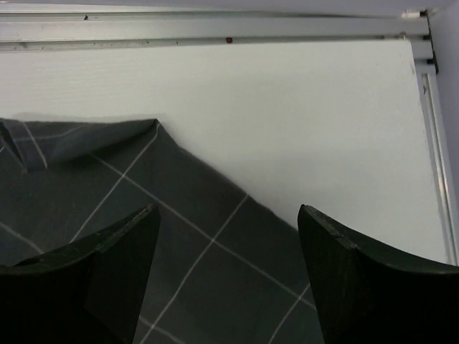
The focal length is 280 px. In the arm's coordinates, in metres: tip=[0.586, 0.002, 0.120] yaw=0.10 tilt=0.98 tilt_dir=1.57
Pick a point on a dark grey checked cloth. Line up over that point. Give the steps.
Dark grey checked cloth: pixel (228, 282)
Going straight down, the gripper lands at: (211, 208)
Offset right in the image ≈ 0.016 m
Offset up in the image ≈ -0.066 m
Image right, in the arm's axes = (cos(yaw), sin(yaw)) = (cos(0.10), sin(0.10)) = (0.995, 0.100)
Image up, in the arm's axes = (-sin(yaw), cos(yaw)) = (-0.100, 0.995)
Move = offset right × image right + offset up × image up = 0.016 × (0.995, 0.100) + (-0.066) × (-0.100, 0.995) = (0.023, -0.064) m
Goal = tip + move = (0.586, 0.002) + (0.023, -0.064) = (0.609, -0.062) m
Length of the move = √(0.023² + (-0.064)²) = 0.068 m
Already lined up (within 0.02 m)? 0.068 ≥ 0.02, so no
